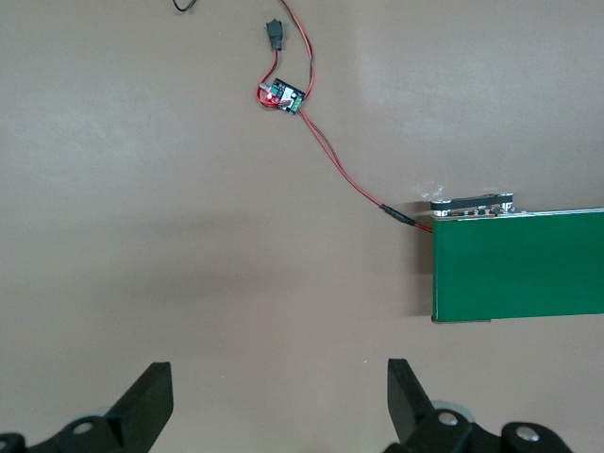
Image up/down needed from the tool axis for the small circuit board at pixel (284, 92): Up.
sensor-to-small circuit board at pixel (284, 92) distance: 52.7 cm.
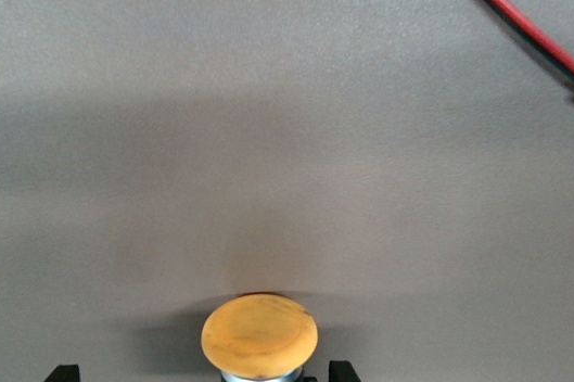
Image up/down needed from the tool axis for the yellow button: Up.
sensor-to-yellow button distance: 13.8 cm.
